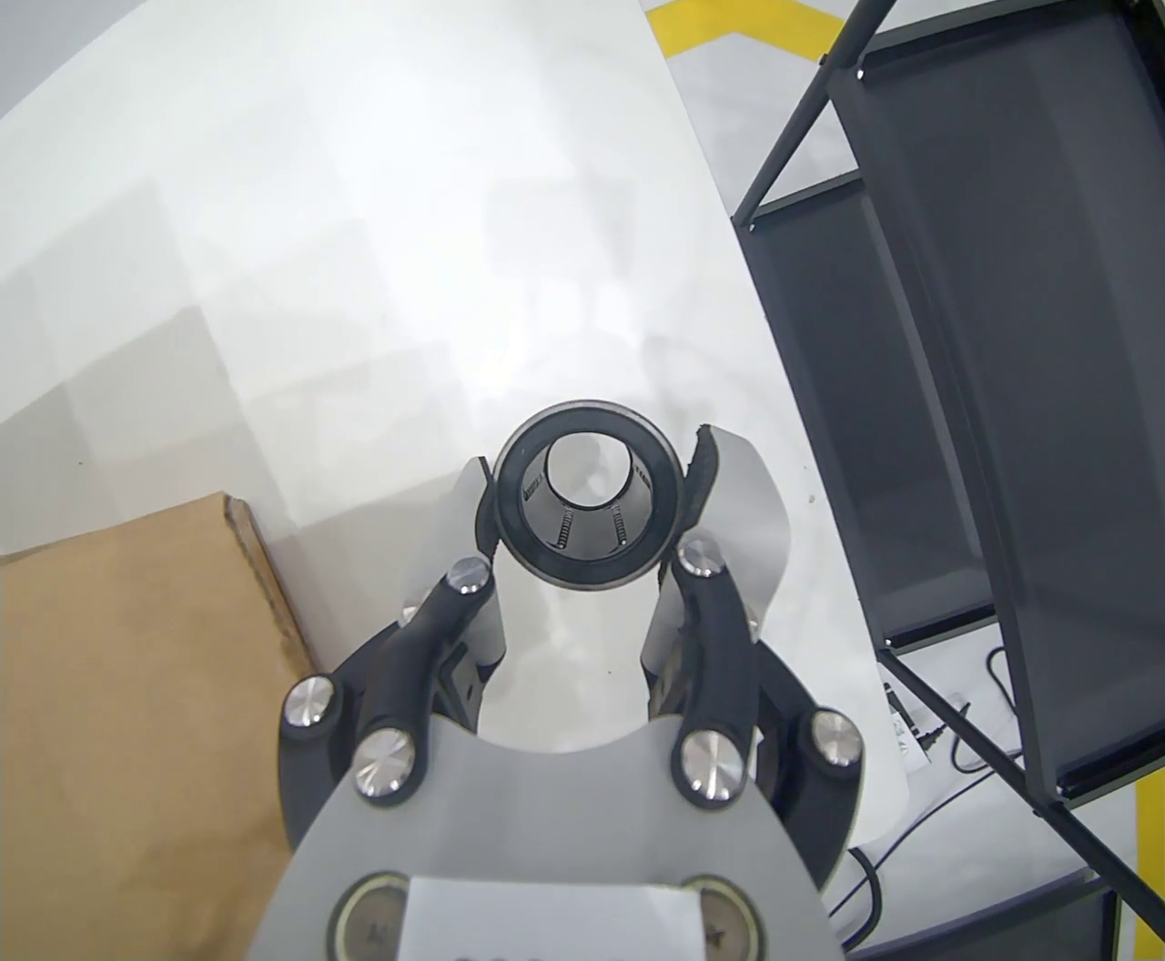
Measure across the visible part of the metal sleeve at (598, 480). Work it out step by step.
Real span ≈ 5.2 cm
Opposite edges: (531, 571), (645, 418)
Apparent span = sqrt((645 - 531)^2 + (571 - 418)^2) = 191 px
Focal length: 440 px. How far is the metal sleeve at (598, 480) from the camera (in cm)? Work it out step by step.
Depth = focal length * real span / apparent span = 440 * 5.2 / 191 = 12.0 cm
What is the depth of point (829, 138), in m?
0.763
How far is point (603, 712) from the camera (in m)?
0.234
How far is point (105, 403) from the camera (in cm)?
22.7
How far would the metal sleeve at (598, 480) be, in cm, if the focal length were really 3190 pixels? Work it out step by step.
Depth = focal length * real span / apparent span = 3190 * 5.2 / 191 = 86.8 cm
